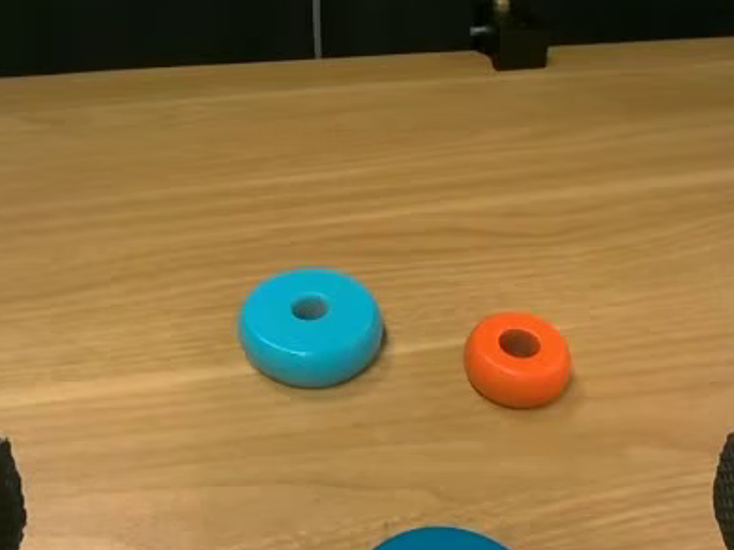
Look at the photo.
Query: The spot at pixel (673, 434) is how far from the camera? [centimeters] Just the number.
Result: 29.1
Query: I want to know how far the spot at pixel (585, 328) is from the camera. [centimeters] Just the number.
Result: 34.0
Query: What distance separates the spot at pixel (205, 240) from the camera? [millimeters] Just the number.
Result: 388
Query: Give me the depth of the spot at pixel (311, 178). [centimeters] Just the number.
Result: 44.1
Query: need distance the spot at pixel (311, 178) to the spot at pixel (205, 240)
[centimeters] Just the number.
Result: 8.5
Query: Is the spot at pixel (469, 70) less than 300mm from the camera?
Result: Nope
